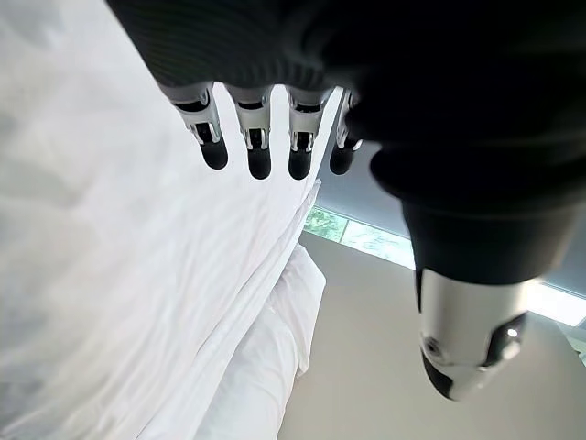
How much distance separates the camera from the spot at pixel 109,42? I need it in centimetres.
16.3 cm from the camera.
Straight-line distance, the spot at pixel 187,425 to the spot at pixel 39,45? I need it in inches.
Best guess: 21.5 in.
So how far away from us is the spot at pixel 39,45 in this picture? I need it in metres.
The spot at pixel 39,45 sits about 0.147 m away.
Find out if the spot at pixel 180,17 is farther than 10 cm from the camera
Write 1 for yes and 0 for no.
0
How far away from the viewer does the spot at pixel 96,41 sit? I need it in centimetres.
Somewhere near 15.9 cm.
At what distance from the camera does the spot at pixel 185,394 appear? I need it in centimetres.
It's roughly 47.9 cm from the lens.
